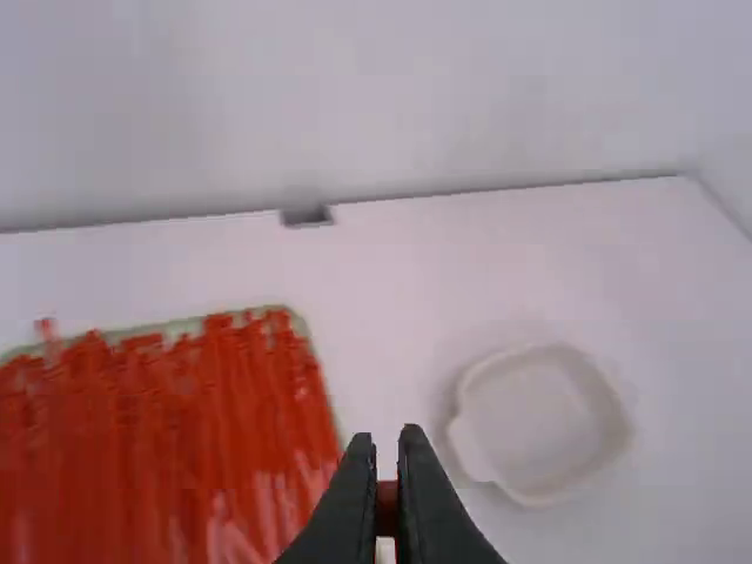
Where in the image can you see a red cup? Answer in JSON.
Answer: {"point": null}
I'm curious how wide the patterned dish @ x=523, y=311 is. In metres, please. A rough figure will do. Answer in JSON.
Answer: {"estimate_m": null}
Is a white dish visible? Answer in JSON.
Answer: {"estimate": true}
